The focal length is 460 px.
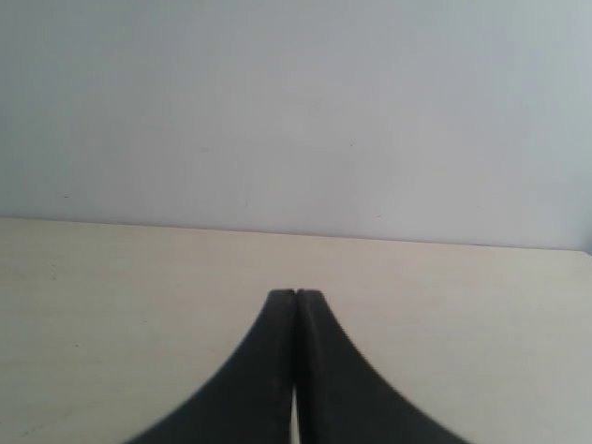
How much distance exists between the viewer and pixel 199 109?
0.64 meters

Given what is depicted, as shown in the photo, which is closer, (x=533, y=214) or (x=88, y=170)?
(x=88, y=170)

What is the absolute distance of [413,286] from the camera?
692 mm

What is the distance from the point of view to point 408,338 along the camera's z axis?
56.2cm

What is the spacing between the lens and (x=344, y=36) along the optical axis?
64.4cm

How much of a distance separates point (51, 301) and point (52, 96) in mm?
267

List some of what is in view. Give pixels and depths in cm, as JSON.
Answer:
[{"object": "table", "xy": [111, 277], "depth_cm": 55.5}]

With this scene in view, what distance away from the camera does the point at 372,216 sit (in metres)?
0.81

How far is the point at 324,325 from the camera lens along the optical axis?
97 millimetres

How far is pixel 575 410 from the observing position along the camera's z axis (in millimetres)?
500

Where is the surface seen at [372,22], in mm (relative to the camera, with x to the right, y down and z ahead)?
(108, -283, 645)

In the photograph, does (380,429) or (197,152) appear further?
(197,152)

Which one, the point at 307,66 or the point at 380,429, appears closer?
the point at 380,429

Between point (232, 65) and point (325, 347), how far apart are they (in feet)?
1.95

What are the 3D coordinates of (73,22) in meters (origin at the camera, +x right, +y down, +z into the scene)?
(-0.270, -0.242, 0.555)

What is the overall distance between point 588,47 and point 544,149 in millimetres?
178

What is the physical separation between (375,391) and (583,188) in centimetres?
99.4

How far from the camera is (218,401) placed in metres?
0.07
